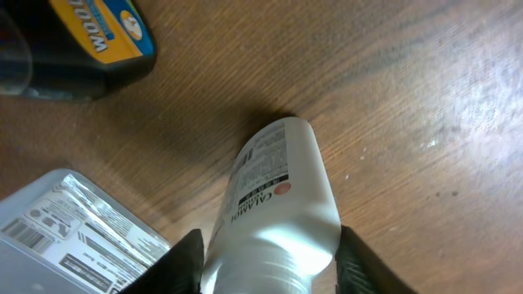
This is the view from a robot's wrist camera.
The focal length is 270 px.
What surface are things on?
A brown wood-grain surface
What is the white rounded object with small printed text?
A white plastic bottle
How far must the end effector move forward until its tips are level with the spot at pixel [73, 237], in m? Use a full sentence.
The forward offset of the spot at pixel [73, 237] from the gripper's fingertips along the gripper's axis is 0.046 metres.
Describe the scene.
A white bottle with small printed text is between dark gripper fingers at the bottom of the view. A white box with a barcode is to the left, and a black container with an orange-yellow and blue label is at the top left. Much of the right side is bare.
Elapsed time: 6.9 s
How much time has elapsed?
6.9 seconds
